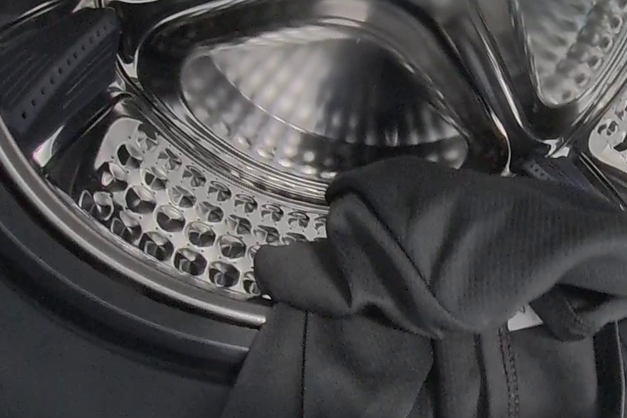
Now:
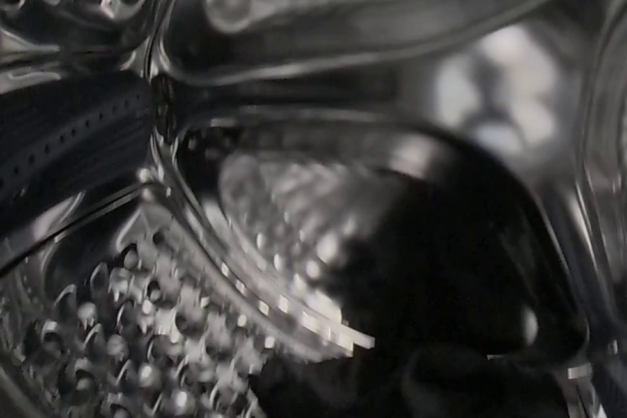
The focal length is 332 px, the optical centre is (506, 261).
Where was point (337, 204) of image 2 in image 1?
[281, 70]
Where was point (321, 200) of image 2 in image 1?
[267, 70]
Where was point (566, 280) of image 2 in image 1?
[481, 100]
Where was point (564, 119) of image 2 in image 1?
out of view
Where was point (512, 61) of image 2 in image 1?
out of view
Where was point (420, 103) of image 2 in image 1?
out of view
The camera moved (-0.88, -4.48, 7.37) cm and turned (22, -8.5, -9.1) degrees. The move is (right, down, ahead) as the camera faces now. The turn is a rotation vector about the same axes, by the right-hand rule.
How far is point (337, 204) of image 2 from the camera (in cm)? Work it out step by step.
Match in image 1: (281, 70)
Lens distortion: too large to triangulate
Estimated depth ≈ 21.9 cm
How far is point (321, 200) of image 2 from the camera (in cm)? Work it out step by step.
Match in image 1: (267, 70)
Lens distortion: too large to triangulate
Estimated depth ≈ 21.4 cm
